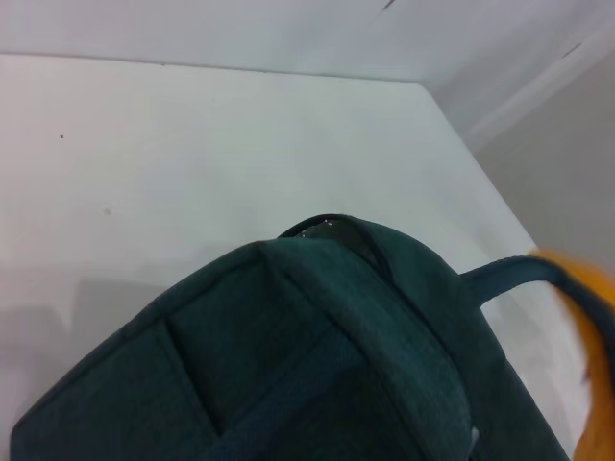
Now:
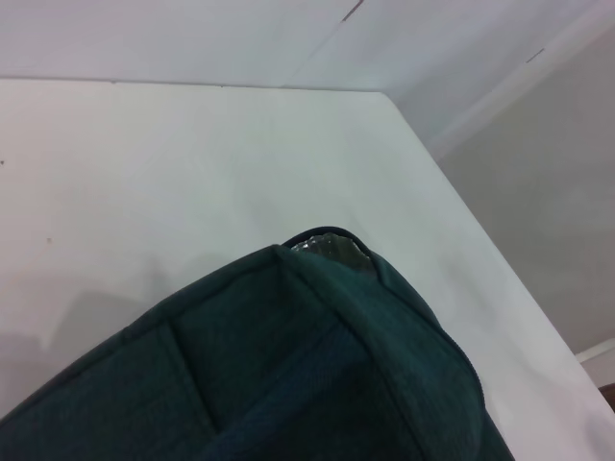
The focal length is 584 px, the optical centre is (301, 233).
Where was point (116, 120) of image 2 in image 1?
[166, 101]
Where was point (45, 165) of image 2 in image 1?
[101, 141]
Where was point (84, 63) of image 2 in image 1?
[136, 44]
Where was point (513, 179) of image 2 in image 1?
[546, 176]
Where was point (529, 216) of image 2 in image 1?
[562, 214]
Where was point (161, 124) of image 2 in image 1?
[207, 106]
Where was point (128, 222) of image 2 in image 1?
[177, 198]
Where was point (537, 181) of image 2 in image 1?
[570, 179]
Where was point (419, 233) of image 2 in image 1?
[455, 223]
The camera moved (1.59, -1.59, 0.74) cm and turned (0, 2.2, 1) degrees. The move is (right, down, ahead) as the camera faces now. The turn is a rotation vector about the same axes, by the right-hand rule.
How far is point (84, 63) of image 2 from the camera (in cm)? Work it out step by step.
Same point in image 1: (136, 44)
Lens distortion: small
Corrected for the turn = (136, 44) rotated by (0, -2.2, -1) degrees = (108, 45)
Disparity in x = 108 - 84 = 24 px
Pixels from centre = 108 - 301 = -193 px
Depth = (focal length · move right - pixels from centre · move ahead) / disparity = (584 · 1.59 - (-193) · 0.74) / 24 = (928.56 - (-142.82)) / 24 = 1071.38 / 24 = 44.6 cm
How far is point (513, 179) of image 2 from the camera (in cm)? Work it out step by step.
Same point in image 1: (546, 176)
Lens distortion: small
Corrected for the turn = (546, 176) rotated by (0, -2.2, -1) degrees = (519, 173)
Disparity in x = 519 - 513 = 6 px, too small to triangulate
Depth ≈ 149.1 cm
